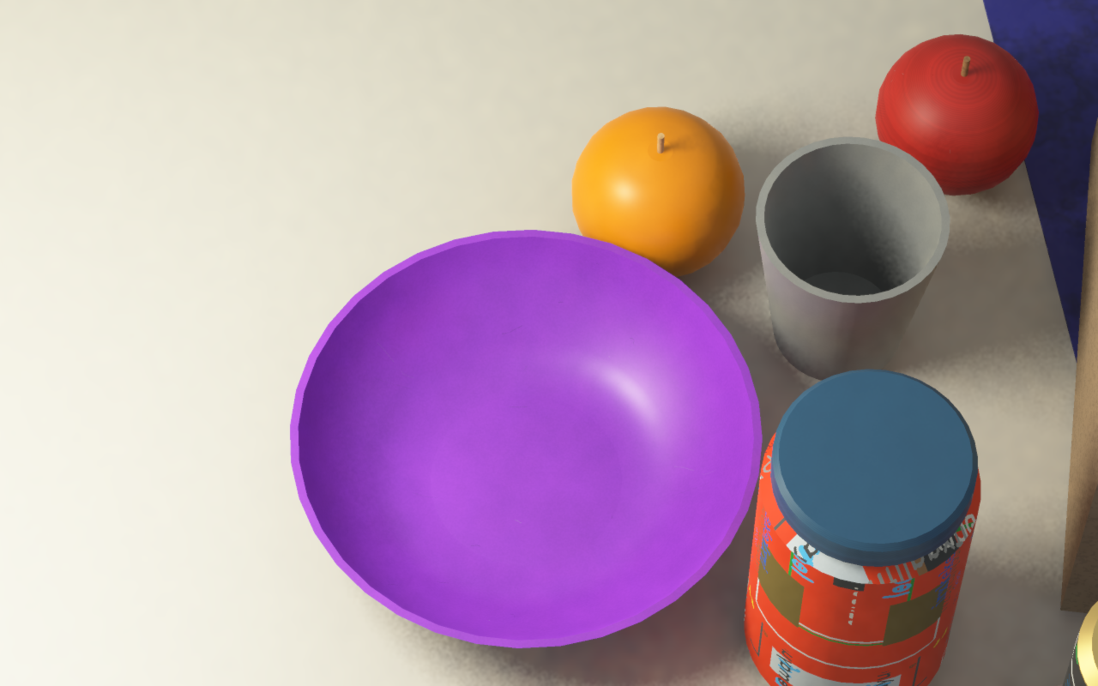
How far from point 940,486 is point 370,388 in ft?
0.81

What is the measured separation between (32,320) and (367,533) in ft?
0.53

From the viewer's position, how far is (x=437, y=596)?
1.30 meters

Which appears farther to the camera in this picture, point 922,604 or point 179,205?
point 179,205

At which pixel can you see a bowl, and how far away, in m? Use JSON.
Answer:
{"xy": [525, 438], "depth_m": 1.342}

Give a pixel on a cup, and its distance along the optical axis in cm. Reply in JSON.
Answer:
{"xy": [847, 246], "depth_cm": 136.4}

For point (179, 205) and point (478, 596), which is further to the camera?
point (179, 205)

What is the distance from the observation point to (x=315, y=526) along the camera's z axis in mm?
1283

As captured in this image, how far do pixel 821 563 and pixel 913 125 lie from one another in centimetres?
23.1

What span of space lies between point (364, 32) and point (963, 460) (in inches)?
14.15

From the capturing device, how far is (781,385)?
4.455 feet

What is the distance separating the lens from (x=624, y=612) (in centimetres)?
128.4

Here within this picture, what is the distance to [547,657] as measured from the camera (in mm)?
1304

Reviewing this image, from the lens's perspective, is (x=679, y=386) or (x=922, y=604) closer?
(x=922, y=604)

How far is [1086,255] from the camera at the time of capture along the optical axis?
54.05 inches

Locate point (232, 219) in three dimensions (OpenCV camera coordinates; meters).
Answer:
(-0.121, -0.047, 1.392)

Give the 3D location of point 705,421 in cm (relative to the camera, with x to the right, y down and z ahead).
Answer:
(5.7, 2.9, 132.8)

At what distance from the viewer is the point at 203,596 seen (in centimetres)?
131.5

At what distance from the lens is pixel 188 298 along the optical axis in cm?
137.5
